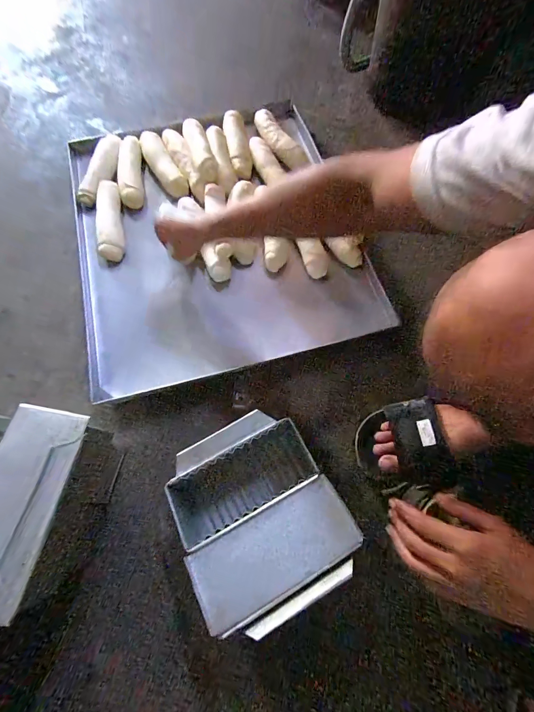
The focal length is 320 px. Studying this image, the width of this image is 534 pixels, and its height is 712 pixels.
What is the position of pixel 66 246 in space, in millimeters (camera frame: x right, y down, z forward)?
(-457, -250, 732)

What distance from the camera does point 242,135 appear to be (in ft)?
2.517

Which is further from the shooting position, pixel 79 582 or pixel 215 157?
pixel 215 157

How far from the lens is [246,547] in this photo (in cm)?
40.4

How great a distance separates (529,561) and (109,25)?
62.32 inches

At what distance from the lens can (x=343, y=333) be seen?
0.639m

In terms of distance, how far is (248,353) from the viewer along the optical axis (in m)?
0.620

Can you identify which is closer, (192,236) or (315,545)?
(315,545)

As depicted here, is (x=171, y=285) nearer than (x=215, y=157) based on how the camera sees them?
Yes

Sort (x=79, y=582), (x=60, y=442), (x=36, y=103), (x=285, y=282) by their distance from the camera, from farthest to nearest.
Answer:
(x=36, y=103) → (x=285, y=282) → (x=79, y=582) → (x=60, y=442)

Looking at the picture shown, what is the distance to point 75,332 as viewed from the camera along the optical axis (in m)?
0.671

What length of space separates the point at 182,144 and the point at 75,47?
2.087ft

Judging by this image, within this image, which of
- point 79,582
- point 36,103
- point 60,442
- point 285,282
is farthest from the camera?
point 36,103

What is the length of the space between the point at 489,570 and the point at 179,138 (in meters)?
0.933

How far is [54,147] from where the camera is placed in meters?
0.832

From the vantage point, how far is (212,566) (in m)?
0.398

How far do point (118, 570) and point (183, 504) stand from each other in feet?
0.488

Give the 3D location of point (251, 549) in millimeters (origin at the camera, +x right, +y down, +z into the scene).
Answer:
(-19, 243, 403)

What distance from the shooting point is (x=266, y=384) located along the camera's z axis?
21.58 inches

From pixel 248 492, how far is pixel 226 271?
404mm

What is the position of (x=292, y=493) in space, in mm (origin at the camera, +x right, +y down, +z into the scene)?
(34, 182, 426)

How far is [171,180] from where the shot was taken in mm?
697

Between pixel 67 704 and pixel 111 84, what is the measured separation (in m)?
1.324
